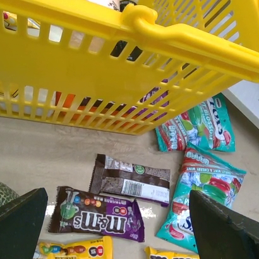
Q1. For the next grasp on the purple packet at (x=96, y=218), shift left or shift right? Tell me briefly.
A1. I'd say left.

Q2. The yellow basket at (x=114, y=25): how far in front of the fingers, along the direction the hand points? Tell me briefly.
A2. 8.6 cm more.

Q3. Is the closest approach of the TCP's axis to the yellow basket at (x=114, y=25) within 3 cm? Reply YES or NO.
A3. NO

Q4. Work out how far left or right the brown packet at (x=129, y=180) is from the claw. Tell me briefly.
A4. Maybe 0.8 cm right.

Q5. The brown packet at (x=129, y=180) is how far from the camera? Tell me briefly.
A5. The brown packet at (x=129, y=180) sits about 36.4 cm away.

